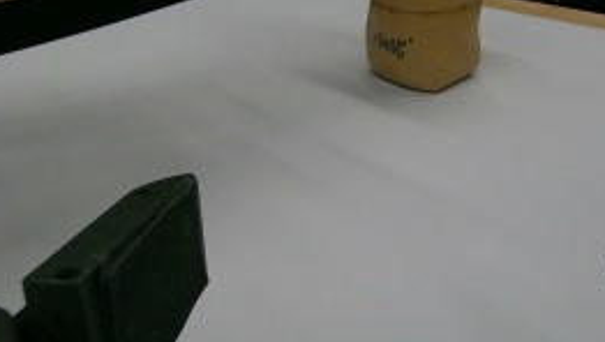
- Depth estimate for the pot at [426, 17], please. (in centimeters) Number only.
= 31.9
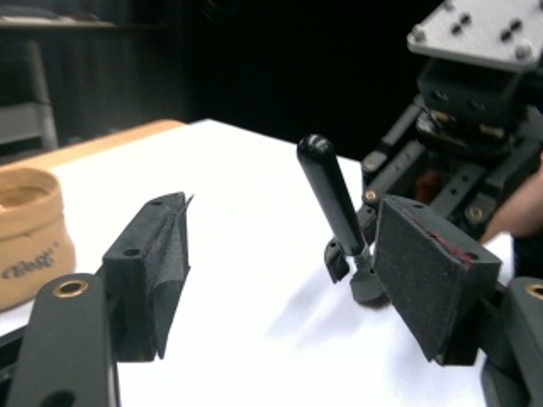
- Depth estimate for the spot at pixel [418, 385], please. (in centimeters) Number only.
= 24.1
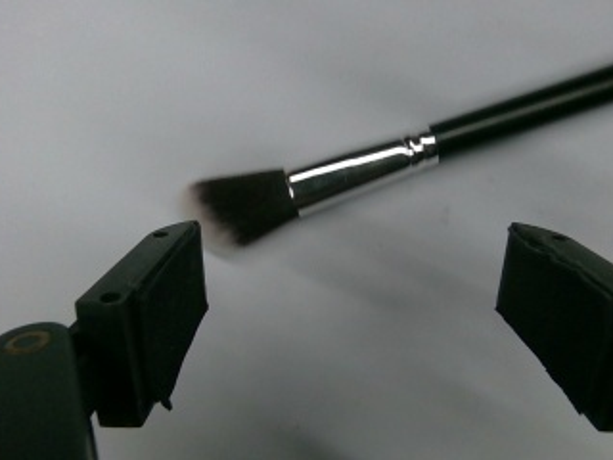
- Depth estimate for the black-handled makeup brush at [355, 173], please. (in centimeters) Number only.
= 13.0
